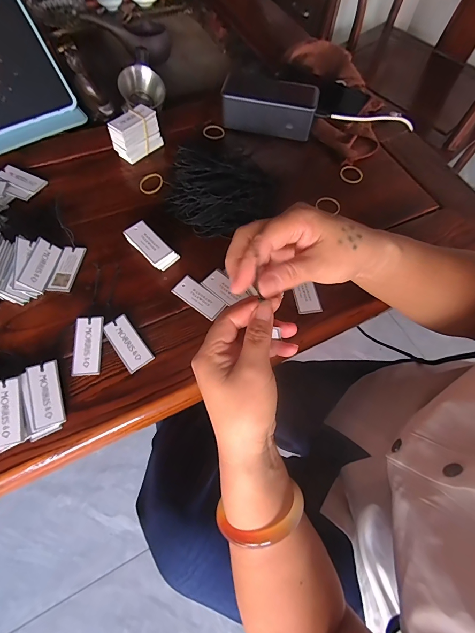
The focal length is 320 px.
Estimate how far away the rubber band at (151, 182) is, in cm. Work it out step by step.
Endpoints: (138, 183), (163, 183)
Physical size ≈ 3.3 cm
Size in pixels = 163 - 138 = 25 px
Distance = focal length × physical size / size in pixels = 320 × 3.3 / 25 = 42.2 cm
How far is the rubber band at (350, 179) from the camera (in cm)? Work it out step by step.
Endpoints: (339, 174), (363, 174)
Physical size ≈ 3.3 cm
Size in pixels = 363 - 339 = 24 px
Distance = focal length × physical size / size in pixels = 320 × 3.3 / 24 = 44.0 cm
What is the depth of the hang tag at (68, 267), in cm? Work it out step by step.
Endpoints: (77, 246), (57, 292)
Physical size ≈ 5.5 cm
Size in pixels = √((77 - 57)² + (292 - 246)²) = 50 px
Distance = focal length × physical size / size in pixels = 320 × 5.5 / 50 = 35.2 cm
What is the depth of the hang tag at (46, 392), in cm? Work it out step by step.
Endpoints: (41, 365), (50, 427)
Physical size ≈ 5.8 cm
Size in pixels = √((50 - 41)² + (427 - 365)²) = 63 px
Distance = focal length × physical size / size in pixels = 320 × 5.8 / 63 = 29.5 cm
